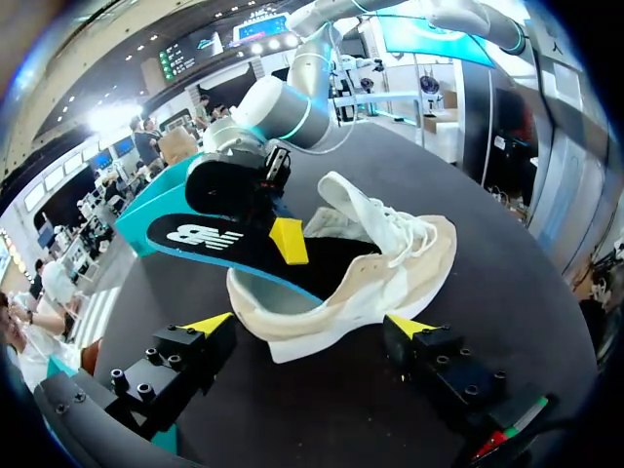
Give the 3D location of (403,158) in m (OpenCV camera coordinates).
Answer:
(0.268, -0.232, 0.518)

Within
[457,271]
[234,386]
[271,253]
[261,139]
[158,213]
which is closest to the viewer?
[271,253]

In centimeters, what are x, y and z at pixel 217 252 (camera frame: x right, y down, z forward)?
(-6.7, 0.9, 13.9)

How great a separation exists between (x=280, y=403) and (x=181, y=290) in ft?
0.917

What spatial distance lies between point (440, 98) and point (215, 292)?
2985 mm

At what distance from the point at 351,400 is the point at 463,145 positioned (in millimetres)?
2142

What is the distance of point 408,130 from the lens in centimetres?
303.0

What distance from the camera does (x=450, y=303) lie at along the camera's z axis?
0.206 metres

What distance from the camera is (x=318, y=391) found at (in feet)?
0.575

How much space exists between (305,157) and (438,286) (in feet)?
2.003

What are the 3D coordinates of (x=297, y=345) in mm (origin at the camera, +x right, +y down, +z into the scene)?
(-13, 111, 195)

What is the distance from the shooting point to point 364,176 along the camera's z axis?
47.6 centimetres

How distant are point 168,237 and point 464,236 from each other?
0.389 m

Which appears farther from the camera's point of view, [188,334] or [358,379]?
[358,379]

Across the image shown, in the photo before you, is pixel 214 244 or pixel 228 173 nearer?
pixel 214 244

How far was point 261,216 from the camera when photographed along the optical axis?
0.217m

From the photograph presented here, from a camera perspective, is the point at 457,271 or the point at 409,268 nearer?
the point at 409,268

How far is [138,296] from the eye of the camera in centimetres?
34.3

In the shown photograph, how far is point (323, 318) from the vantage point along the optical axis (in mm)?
165

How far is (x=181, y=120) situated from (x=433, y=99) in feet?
17.859

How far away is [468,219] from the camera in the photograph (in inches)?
11.64

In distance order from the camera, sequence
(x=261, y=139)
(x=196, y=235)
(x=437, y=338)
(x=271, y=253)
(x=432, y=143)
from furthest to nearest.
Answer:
(x=432, y=143) > (x=261, y=139) > (x=271, y=253) > (x=196, y=235) > (x=437, y=338)

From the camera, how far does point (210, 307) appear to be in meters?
0.291
